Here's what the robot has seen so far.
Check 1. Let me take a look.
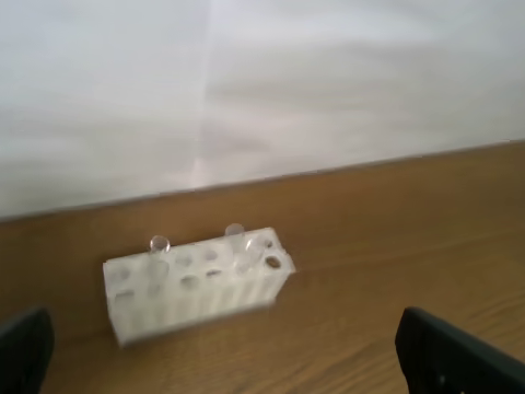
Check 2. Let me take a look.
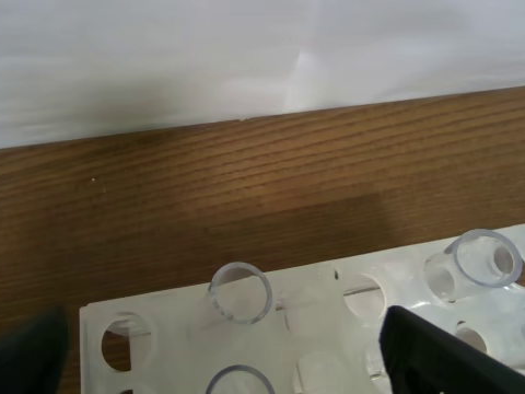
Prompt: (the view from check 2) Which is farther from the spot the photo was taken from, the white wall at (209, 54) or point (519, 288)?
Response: white wall at (209, 54)

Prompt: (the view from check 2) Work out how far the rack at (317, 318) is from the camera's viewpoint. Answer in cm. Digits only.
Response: 13.0

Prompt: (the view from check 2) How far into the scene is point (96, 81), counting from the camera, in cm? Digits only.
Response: 21.1

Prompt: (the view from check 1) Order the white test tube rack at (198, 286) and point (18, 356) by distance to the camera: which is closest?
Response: point (18, 356)

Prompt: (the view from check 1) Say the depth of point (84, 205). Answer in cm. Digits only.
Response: 44.9

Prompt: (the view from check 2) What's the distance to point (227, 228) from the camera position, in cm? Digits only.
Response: 23.5

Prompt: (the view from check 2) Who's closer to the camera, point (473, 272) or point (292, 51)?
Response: point (473, 272)

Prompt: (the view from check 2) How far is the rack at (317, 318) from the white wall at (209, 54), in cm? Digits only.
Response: 16.6

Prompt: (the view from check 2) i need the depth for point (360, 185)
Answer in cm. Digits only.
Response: 26.4

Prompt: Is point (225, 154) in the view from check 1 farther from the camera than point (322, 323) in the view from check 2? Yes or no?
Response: Yes.

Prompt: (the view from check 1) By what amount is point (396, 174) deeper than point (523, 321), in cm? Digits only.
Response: 12.7

